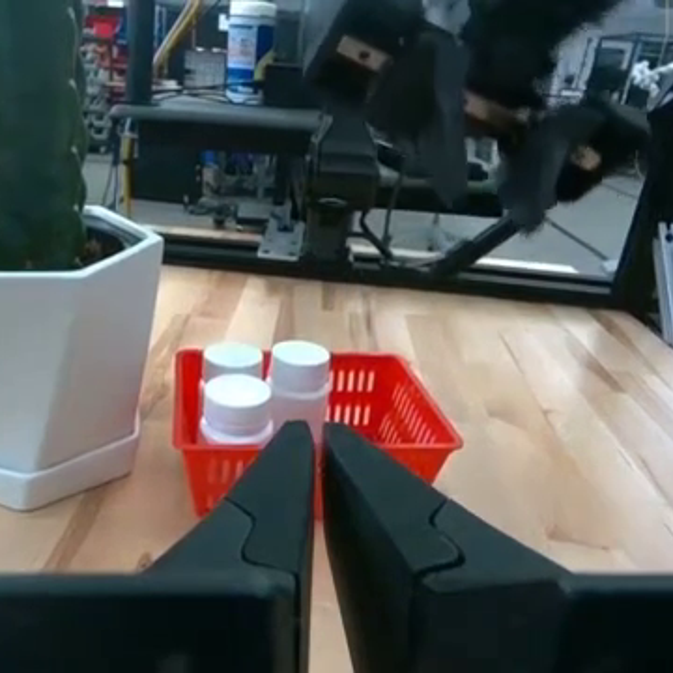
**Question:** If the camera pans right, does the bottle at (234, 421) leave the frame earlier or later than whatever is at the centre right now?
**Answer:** Earlier

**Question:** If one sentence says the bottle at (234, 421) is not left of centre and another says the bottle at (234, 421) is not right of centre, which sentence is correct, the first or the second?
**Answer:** The second

